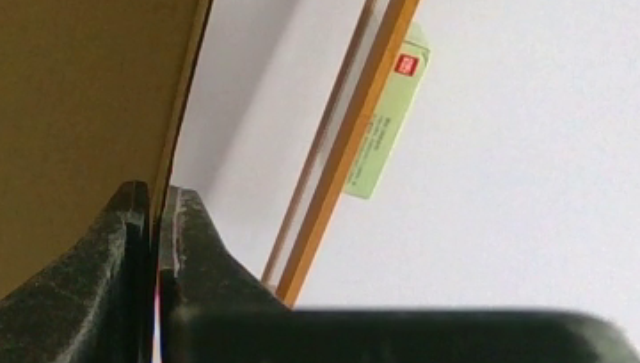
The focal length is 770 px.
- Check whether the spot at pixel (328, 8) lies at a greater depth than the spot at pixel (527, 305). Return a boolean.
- false
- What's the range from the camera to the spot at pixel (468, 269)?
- about 70.3 cm
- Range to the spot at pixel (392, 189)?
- about 64.9 cm
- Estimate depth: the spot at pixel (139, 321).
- about 10.6 cm
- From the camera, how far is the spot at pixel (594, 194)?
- about 66.4 cm
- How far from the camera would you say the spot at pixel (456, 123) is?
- about 61.5 cm
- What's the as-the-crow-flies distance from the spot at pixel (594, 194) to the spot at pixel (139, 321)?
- about 60.8 cm
